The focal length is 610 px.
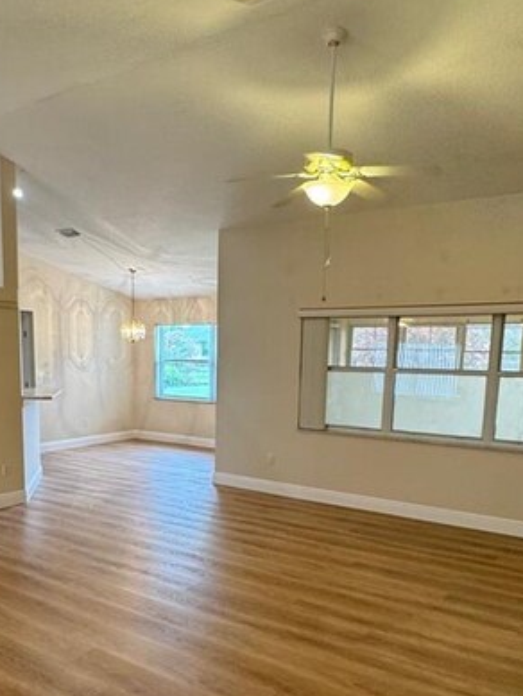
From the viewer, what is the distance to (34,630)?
3.12m

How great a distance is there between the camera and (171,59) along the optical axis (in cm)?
427

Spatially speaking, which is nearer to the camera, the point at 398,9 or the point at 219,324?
the point at 398,9

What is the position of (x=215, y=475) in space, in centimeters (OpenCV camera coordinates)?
(-58, 160, 725)

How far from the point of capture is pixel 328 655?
3.04 meters

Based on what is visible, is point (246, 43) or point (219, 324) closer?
point (246, 43)

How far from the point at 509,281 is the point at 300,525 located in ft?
9.21

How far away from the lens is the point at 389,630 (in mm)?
3402

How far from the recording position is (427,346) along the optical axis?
617 cm

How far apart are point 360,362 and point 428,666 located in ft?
12.6

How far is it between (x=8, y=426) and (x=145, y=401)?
5.03 m

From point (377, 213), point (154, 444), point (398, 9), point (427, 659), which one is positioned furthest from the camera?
point (154, 444)

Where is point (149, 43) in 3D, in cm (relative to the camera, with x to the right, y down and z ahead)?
(-68, -171, 389)

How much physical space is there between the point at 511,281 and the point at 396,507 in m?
2.30

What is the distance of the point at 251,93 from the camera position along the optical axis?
458 cm

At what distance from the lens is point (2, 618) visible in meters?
3.26

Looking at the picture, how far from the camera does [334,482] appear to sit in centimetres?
648

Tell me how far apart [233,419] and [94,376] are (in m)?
3.81

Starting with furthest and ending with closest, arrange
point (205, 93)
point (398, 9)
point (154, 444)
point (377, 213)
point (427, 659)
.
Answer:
point (154, 444)
point (377, 213)
point (205, 93)
point (398, 9)
point (427, 659)

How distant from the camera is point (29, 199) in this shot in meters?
7.02

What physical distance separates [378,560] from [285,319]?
3011 millimetres

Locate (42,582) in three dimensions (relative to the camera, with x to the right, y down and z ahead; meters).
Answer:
(-1.50, 1.62, 3.85)
